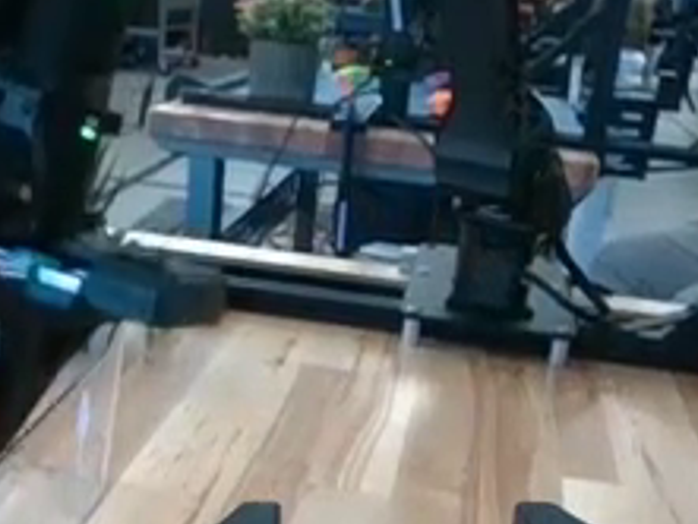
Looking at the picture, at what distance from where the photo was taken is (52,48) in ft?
1.24

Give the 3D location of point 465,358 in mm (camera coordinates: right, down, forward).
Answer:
(83, 69, 730)

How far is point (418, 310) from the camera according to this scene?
756mm

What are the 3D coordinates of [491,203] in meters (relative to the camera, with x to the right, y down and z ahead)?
(0.098, -0.039, 0.723)

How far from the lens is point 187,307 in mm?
374

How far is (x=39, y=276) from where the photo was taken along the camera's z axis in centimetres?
37.2

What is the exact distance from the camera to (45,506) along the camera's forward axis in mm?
473

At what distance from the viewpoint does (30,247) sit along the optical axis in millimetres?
380

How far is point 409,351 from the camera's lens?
733 millimetres

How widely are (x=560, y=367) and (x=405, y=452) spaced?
20.1 centimetres

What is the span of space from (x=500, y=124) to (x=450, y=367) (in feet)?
0.54

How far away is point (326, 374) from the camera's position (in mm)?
676

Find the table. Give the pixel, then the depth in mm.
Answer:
[690, 494], 554 mm

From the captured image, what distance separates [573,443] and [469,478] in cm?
9.2

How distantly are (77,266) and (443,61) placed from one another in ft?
1.22
